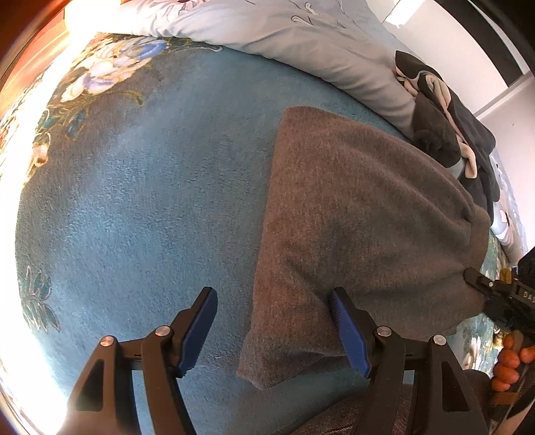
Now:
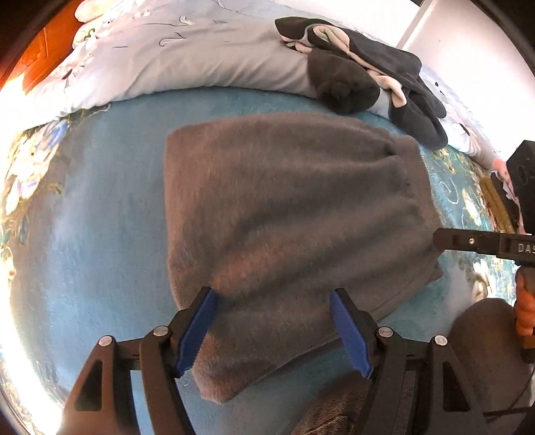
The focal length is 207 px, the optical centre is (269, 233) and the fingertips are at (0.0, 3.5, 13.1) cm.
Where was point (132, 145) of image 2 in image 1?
[241, 95]
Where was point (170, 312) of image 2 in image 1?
[237, 277]
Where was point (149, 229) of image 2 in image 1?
[244, 181]
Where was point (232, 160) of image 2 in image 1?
[356, 158]
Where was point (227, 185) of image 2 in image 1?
[349, 178]
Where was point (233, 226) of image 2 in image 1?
[347, 214]
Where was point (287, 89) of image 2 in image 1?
[390, 119]
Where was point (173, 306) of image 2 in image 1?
[243, 271]
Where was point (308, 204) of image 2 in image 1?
[403, 229]
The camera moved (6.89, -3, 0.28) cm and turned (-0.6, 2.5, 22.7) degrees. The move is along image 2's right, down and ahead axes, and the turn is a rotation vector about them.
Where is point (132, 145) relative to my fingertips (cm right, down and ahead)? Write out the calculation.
In image 1: (241, 95)
Lens distortion: too large to triangulate
Depth by eye ≈ 20.1 cm
Right of the camera ≈ -17.4 cm
Down from the camera ≈ -11.1 cm
From the fingertips = (right, down, depth) - fingertips = (-17.4, -11.1, 20.1) - (0.0, 3.5, 13.1) = (-17.4, -14.6, 7.0) cm
If I closed now, would that point be between the fingertips? no
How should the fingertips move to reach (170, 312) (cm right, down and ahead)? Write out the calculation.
In image 1: (237, 277)
Lens distortion: too large to triangulate
Depth by eye ≈ 15.7 cm
Right of the camera ≈ -8.7 cm
Down from the camera ≈ 6.9 cm
From the fingertips = (right, down, depth) - fingertips = (-8.7, 6.9, 15.7) - (0.0, 3.5, 13.1) = (-8.7, 3.4, 2.6) cm
If I closed now, would that point be between the fingertips? no
